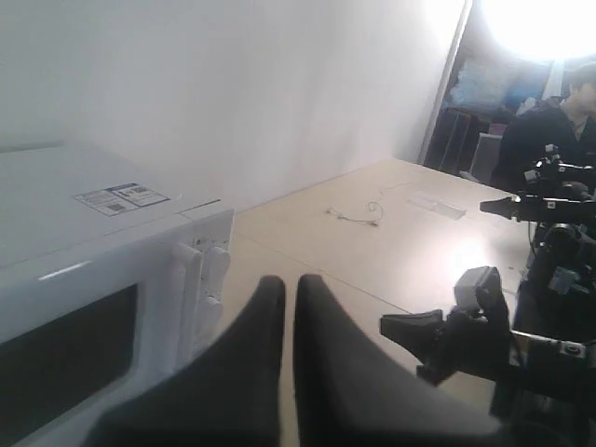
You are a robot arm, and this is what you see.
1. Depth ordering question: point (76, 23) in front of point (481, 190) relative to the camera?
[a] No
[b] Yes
b
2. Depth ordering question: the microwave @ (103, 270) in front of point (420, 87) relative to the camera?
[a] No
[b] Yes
b
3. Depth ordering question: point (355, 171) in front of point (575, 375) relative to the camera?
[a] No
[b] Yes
a
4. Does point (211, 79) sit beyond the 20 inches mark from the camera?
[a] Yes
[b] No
a
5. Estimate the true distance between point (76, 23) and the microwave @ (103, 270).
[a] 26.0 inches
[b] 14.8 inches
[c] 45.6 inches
b
